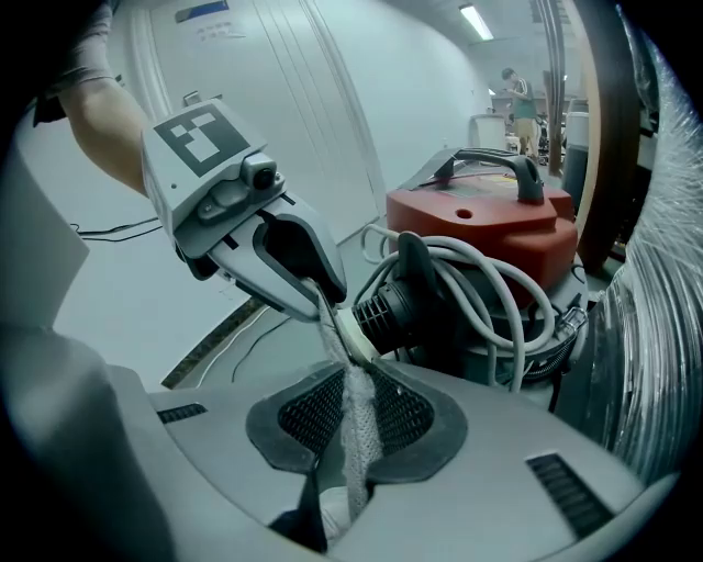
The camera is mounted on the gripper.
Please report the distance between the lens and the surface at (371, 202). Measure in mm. ~1133 mm
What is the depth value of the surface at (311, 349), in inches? ~22.1 in
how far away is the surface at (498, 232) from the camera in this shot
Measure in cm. ~9.3 cm
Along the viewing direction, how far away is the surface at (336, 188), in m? ~0.931 m
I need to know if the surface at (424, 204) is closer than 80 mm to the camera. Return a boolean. False
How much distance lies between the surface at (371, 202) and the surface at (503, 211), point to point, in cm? ~115.1 cm
